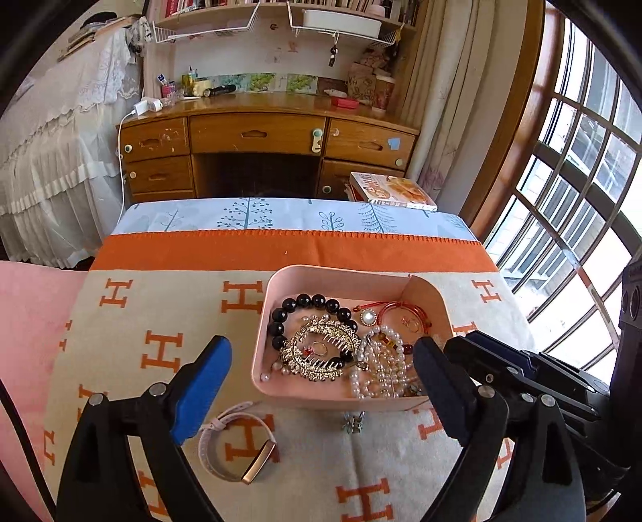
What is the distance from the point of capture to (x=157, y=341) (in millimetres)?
208

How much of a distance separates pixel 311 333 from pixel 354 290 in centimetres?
6.7

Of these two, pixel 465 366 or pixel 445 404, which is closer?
pixel 445 404

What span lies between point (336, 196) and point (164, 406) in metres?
0.973

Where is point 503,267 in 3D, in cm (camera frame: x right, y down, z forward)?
(68.8, -1.9, 73.7)

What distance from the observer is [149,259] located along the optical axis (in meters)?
0.276

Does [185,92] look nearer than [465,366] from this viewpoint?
No

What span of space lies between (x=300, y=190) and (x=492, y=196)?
83.4cm

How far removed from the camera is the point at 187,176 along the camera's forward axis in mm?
826

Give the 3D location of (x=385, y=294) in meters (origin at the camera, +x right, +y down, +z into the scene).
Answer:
(0.074, 0.025, 0.270)

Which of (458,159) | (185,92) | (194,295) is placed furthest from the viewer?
(185,92)

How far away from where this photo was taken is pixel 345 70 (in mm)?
955

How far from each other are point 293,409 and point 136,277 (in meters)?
0.249

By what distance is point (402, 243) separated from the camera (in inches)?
14.25

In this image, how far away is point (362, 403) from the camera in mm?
166

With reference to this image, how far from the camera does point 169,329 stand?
0.722ft

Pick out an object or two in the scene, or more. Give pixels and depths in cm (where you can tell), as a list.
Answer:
- black bead bracelet (305,300)
- pale watch (237,450): 15.7 cm
- gold hair comb (321,353): 22.1 cm
- pink tray (281,396): 15.6 cm
- orange-and-beige blanket (161,305): 23.6 cm

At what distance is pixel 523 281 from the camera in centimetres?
58.0
